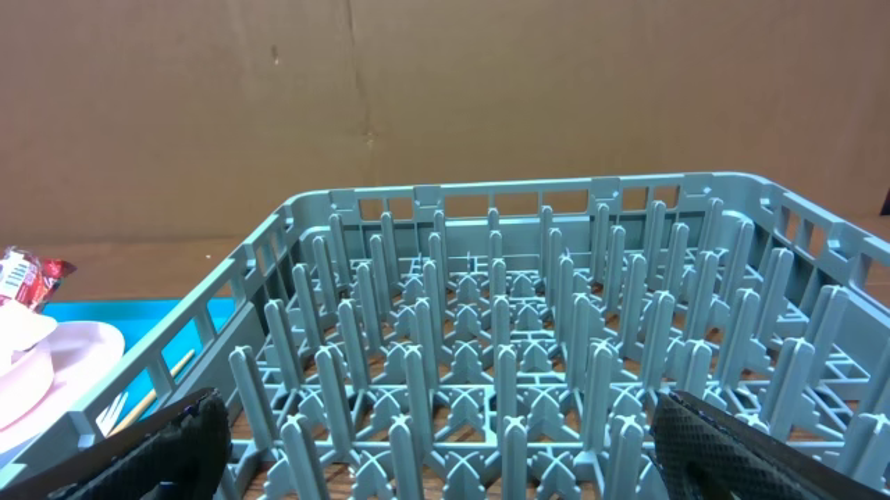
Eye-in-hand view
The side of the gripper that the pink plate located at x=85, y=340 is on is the left.
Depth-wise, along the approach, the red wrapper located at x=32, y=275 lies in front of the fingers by 26 cm.
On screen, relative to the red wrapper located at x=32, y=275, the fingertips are lower.
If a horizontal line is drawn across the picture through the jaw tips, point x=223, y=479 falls below it.
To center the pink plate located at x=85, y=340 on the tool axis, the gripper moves 32 cm left and 17 cm down.
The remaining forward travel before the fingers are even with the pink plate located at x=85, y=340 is 26 cm.
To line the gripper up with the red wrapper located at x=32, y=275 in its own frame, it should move 34 cm left and 10 cm down.
